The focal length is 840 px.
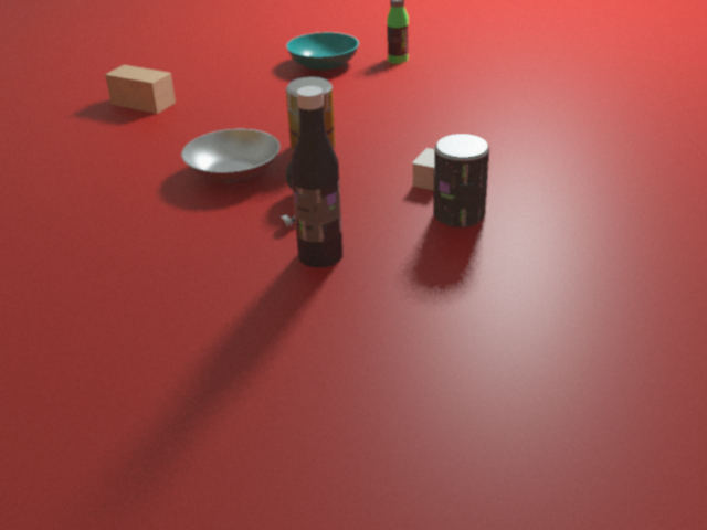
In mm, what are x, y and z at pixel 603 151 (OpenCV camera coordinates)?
(400, -181, 1337)

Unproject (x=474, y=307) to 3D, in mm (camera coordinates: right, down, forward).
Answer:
(145, 51, 1006)

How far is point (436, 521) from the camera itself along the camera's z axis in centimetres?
74.5

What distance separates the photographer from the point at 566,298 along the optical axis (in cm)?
101.4

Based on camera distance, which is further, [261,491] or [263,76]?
[263,76]

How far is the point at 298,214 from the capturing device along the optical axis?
3.462ft

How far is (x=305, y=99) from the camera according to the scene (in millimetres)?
975

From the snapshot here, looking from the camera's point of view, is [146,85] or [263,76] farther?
[263,76]

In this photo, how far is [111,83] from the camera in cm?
153.7

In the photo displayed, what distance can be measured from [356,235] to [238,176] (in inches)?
8.77

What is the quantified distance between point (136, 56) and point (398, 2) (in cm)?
57.2

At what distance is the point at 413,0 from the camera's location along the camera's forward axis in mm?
2048

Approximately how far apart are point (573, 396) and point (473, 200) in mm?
351

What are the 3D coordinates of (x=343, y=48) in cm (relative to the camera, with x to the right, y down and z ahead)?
(-2.2, -44.8, 172.8)

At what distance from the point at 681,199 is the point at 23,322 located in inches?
35.64

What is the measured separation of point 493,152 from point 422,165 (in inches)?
6.64

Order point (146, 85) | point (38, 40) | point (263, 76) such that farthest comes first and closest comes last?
point (38, 40)
point (263, 76)
point (146, 85)

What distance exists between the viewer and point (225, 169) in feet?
4.333

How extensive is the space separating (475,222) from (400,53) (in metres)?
0.648

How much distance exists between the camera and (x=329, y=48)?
1.739m

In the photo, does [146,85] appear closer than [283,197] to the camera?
No

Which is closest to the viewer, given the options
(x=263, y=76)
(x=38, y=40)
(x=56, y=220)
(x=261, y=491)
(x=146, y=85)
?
(x=261, y=491)

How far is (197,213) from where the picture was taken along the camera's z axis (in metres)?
1.216
